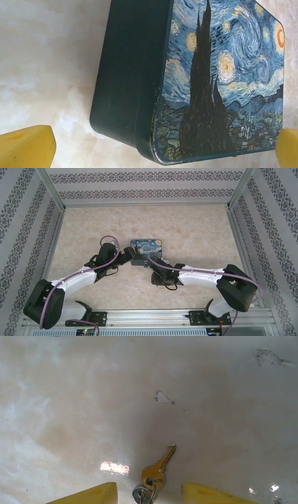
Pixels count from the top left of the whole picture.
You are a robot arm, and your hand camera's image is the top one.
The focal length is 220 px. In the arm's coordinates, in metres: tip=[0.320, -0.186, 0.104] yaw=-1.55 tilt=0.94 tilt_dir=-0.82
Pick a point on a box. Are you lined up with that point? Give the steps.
Box: pixel (213, 60)
Where the gripper would land, going straight down: (73, 115)
Offset right in the picture ≈ 0.058 m
Offset up in the picture ≈ 0.038 m
Picture right, in the arm's axes = (cos(yaw), sin(yaw)) = (cos(-1.55), sin(-1.55)) = (0.021, -1.000)
Picture up, in the arm's axes = (-sin(yaw), cos(yaw)) = (1.000, 0.021)
Move = offset right · picture right + offset up · picture up = 0.058 · (0.021, -1.000) + 0.038 · (1.000, 0.021) = (0.039, -0.057) m
Goal = tip + move = (0.320, -0.186) + (0.039, -0.057) = (0.359, -0.243) m
Length of the move = √(0.039² + (-0.057)²) = 0.069 m
Lined up (within 0.02 m)? 0.069 ≥ 0.02, so no
